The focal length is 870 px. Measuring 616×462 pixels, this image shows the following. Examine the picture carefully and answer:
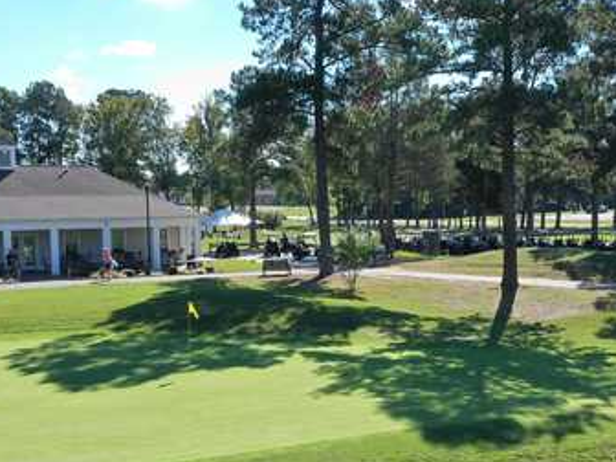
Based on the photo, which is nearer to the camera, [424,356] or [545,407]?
[545,407]

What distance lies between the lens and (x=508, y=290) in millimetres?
31365

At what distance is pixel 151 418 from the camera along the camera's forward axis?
15.4 metres

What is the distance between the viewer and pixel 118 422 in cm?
1515

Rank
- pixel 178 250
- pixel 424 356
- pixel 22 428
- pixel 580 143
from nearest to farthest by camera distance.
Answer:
pixel 22 428 → pixel 424 356 → pixel 580 143 → pixel 178 250

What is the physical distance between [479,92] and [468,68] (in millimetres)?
1041

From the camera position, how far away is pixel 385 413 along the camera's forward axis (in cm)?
1595

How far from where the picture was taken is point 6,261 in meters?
43.5

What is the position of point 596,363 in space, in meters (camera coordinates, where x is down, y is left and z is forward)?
(3.37, -7.34, 21.64)

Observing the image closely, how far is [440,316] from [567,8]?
11.3m

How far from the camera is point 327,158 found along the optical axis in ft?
128

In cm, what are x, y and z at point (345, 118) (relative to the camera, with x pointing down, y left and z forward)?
(-470, -160, 3693)

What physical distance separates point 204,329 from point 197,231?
26.8 m

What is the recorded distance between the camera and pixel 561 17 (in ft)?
94.6

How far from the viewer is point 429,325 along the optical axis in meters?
28.6

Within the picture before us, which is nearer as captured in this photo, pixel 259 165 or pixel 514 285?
pixel 514 285

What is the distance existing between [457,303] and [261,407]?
17823 mm

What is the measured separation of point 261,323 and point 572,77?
13.6 meters

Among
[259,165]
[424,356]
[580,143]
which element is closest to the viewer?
[424,356]

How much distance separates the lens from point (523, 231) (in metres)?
73.0

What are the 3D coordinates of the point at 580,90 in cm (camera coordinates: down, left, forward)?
(-477, -928, 2958)

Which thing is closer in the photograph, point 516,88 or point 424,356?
point 424,356

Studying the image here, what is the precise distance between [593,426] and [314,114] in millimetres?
23113
